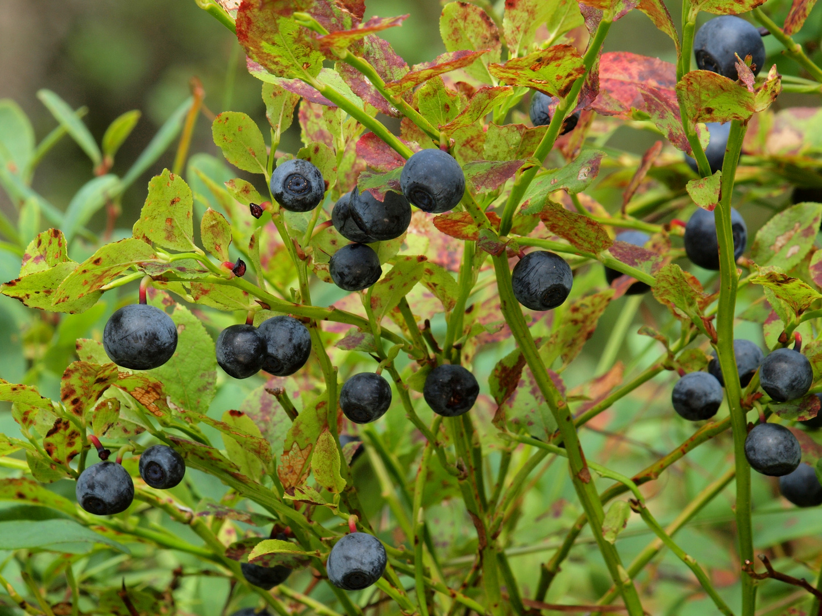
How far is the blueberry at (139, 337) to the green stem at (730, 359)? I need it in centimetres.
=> about 6.7 cm
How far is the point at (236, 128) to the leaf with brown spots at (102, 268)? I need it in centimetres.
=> about 2.6 cm
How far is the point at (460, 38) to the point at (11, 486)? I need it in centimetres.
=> about 8.2 cm
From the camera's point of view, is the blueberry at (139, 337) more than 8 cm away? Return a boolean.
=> true
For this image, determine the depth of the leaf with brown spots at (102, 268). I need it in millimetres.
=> about 118 mm
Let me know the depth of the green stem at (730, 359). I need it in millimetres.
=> about 136 mm
